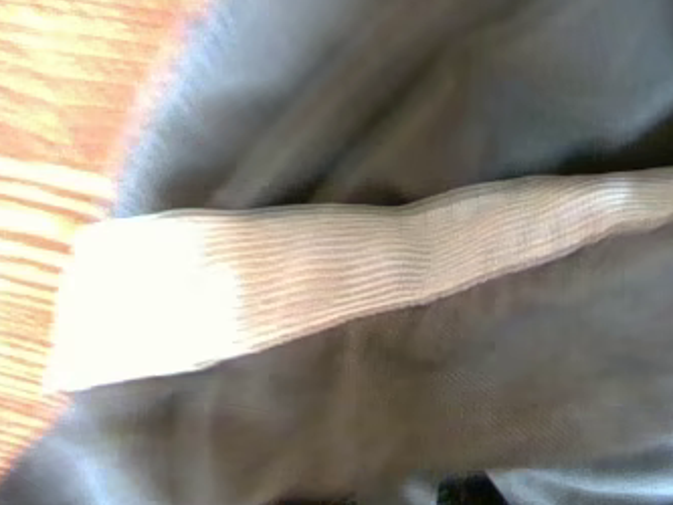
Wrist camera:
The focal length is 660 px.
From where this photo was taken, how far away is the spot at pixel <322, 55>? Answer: It's about 13.6 cm away.
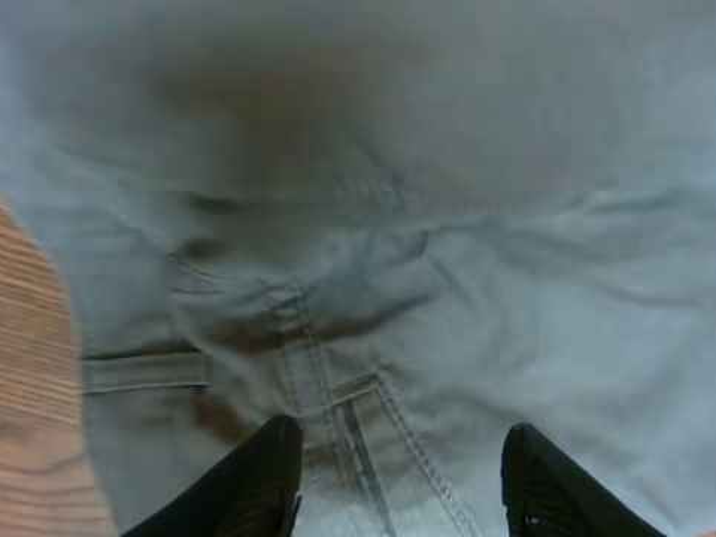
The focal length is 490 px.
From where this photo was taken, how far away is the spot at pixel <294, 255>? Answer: It's about 20.3 cm away.
